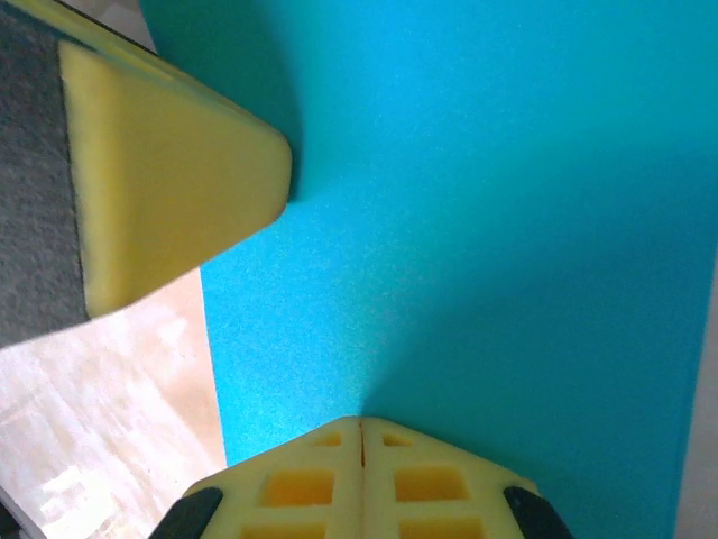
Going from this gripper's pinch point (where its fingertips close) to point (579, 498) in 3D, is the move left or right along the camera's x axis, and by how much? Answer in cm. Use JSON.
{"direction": "right", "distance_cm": 3.4}

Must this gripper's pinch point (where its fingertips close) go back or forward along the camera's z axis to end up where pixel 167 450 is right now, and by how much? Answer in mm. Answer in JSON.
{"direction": "forward", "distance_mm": 51}

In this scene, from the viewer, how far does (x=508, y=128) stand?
0.200 feet

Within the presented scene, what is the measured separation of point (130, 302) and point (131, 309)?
0.264ft

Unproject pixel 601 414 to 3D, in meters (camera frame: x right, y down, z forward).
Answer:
(0.036, 0.021, 0.064)

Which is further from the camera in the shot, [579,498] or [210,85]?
[210,85]

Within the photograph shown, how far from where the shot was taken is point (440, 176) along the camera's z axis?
0.068 metres

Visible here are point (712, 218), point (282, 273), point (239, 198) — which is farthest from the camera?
point (282, 273)

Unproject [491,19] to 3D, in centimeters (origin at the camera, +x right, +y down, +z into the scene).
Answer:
(1.8, -3.4, 5.9)

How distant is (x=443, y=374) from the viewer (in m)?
0.077

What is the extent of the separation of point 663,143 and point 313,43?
5.5 cm

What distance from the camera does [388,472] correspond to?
0.069 m

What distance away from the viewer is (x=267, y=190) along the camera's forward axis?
0.078m

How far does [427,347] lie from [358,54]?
0.050 m

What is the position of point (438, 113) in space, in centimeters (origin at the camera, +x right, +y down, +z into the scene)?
(1.2, -2.4, 6.6)

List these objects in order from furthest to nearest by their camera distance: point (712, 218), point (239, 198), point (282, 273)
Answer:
point (282, 273), point (239, 198), point (712, 218)

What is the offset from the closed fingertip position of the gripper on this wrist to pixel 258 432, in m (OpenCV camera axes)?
(-0.027, 0.006, 0.022)

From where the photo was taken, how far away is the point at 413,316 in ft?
0.253

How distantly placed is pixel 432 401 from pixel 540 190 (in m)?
0.041

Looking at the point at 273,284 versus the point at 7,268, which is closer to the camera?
the point at 7,268

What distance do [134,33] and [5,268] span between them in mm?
70

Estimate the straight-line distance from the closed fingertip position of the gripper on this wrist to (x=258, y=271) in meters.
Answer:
0.043

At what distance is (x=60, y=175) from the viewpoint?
5.1cm

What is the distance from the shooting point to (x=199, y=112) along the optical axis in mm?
60

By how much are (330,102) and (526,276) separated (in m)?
0.043

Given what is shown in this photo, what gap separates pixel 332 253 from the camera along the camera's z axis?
0.084 metres

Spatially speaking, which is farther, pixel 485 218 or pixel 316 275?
pixel 316 275
